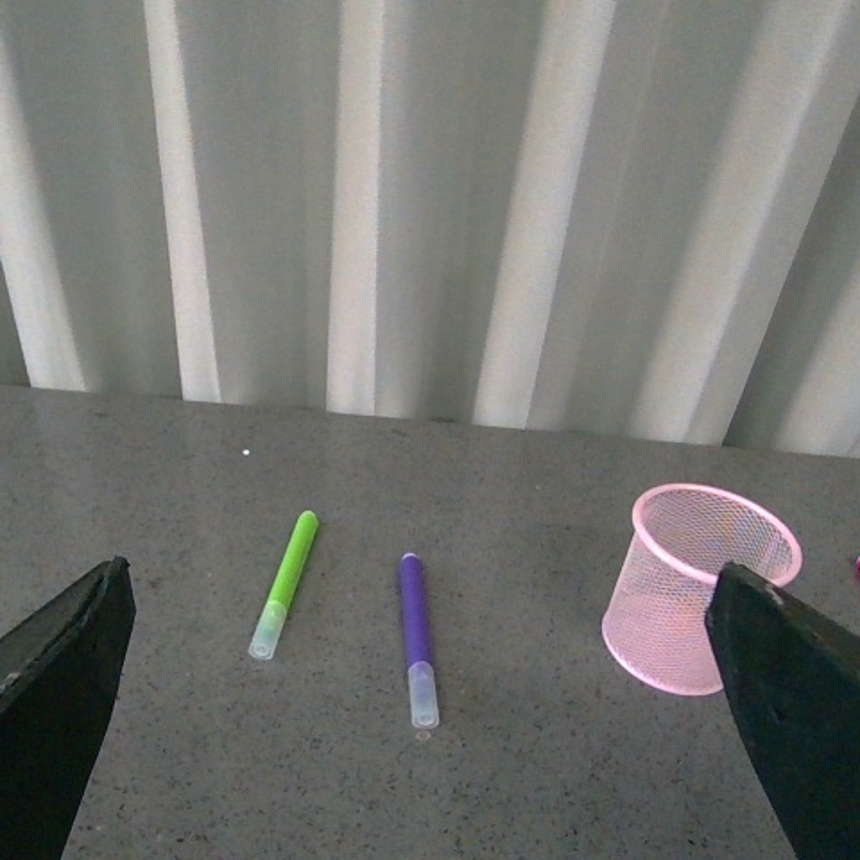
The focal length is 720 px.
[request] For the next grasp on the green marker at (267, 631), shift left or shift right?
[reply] left
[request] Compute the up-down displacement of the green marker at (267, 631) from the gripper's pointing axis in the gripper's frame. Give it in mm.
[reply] down: 253 millimeters
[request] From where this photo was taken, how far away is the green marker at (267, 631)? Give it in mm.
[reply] 441 millimeters
